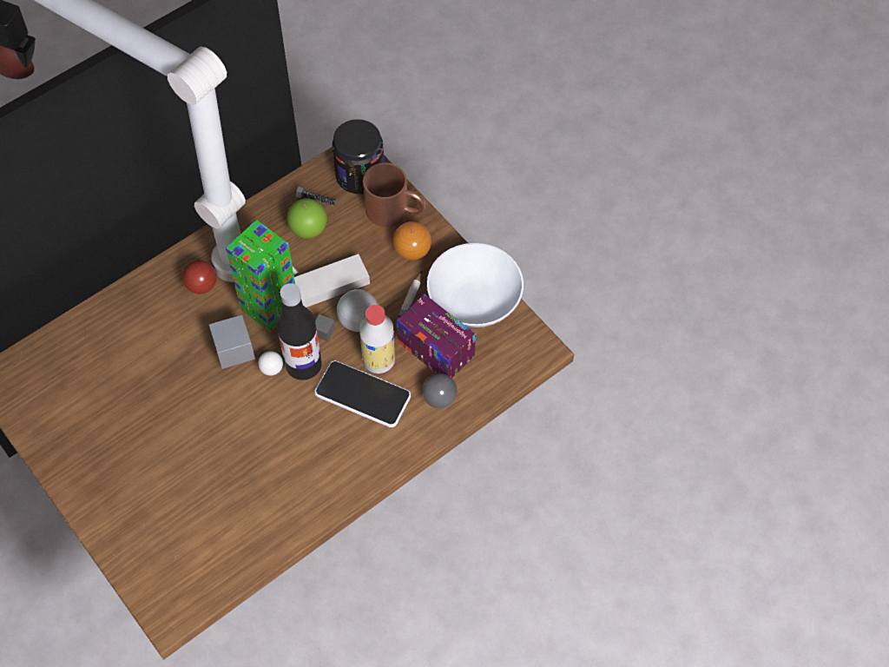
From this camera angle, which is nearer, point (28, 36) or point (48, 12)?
point (28, 36)

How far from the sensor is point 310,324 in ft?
6.918

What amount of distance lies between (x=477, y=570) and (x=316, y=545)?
83.2 centimetres

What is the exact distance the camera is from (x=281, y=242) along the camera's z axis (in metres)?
2.129

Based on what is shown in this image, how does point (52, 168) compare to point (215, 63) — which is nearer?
point (215, 63)

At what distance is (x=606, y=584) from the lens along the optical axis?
286.2 centimetres

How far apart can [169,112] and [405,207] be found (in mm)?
499

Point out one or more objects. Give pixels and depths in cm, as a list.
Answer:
- ball (439, 391): 216.0 cm

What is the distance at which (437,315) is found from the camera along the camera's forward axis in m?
2.202

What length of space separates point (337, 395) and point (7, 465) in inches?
44.29

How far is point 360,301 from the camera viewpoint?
7.289 feet

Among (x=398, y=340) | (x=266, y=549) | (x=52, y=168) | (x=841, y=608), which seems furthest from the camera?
(x=841, y=608)

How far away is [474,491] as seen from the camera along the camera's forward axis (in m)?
2.963

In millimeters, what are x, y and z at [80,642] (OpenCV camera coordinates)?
(-748, 634, 2799)

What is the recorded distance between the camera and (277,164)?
2860 mm

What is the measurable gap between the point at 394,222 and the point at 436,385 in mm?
352

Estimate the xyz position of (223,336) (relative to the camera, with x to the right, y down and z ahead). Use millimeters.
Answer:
(-357, 5, 2204)

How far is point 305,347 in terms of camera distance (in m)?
2.138
